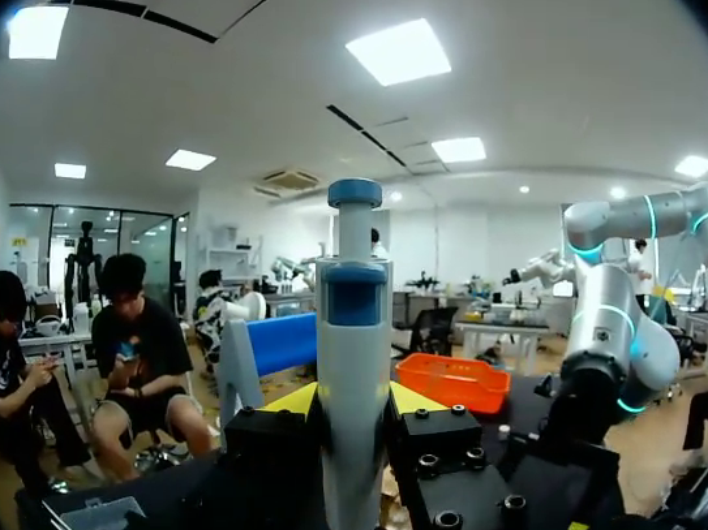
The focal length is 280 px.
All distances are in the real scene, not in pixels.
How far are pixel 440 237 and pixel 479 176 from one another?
1.886 m

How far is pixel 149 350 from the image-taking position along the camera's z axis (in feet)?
3.179

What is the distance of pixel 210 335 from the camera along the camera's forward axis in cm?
198.6

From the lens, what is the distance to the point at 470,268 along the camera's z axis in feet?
16.366

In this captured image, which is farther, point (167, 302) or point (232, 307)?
point (167, 302)

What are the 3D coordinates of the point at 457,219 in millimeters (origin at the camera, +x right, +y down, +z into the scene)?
(2029, -918, 5171)

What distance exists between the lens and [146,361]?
37.50 inches

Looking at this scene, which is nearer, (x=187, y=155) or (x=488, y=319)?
(x=488, y=319)

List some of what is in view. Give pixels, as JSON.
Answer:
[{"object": "pipette", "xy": [354, 387]}]

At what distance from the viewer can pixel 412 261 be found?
5620mm

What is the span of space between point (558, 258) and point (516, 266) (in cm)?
250.4

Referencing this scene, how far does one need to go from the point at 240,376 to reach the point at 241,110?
107.57 inches

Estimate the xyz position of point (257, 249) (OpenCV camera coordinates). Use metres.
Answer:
(-1.882, -0.320, 5.197)

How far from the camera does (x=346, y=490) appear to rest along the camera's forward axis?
0.070 meters

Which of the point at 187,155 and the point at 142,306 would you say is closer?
the point at 142,306

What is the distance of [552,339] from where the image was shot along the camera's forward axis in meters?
3.766

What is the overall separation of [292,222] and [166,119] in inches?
160.41

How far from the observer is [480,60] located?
146.9 centimetres
